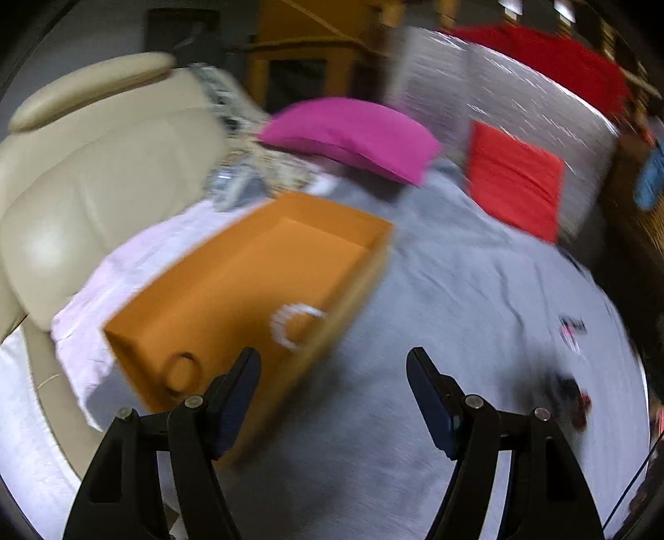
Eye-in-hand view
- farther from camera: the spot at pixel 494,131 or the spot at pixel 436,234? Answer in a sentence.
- In this photo, of the spot at pixel 494,131 and the spot at pixel 436,234, the more distant one is the spot at pixel 494,131.
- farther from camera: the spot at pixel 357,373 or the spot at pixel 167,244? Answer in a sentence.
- In this photo, of the spot at pixel 357,373 and the spot at pixel 167,244, the more distant one is the spot at pixel 167,244.
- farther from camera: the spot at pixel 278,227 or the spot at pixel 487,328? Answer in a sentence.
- In this photo, of the spot at pixel 278,227 and the spot at pixel 487,328, the more distant one is the spot at pixel 278,227.
